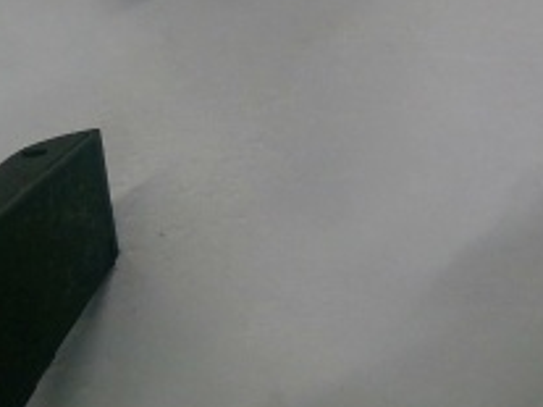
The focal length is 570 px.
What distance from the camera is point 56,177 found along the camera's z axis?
0.258 ft

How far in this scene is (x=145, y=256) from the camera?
10.2 centimetres

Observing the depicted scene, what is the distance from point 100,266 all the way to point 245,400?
31 millimetres

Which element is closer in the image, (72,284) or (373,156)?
(72,284)

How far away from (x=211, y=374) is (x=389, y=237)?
0.037m

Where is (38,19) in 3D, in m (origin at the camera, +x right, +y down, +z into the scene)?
(-0.048, -0.039, 0.123)

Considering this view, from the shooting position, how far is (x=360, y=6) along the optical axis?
0.390ft

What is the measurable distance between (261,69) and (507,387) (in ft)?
0.241

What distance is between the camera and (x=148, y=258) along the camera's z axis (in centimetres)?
10.2

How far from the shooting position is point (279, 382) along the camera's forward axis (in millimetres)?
92

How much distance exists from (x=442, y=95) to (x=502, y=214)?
0.087 ft

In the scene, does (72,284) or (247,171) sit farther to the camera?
(247,171)

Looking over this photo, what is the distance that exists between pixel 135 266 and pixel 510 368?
65 mm

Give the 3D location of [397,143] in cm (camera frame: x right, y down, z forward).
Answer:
(2.4, -1.2, 10.6)

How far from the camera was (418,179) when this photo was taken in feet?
0.338

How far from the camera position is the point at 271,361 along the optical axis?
0.093m

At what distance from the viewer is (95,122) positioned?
4.44 inches

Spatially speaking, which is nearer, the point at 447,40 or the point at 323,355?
the point at 323,355

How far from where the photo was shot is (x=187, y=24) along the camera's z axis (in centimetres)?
12.0

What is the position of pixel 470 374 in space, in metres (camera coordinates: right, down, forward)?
(0.032, 0.027, 0.090)

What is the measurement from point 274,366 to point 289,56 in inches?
2.37
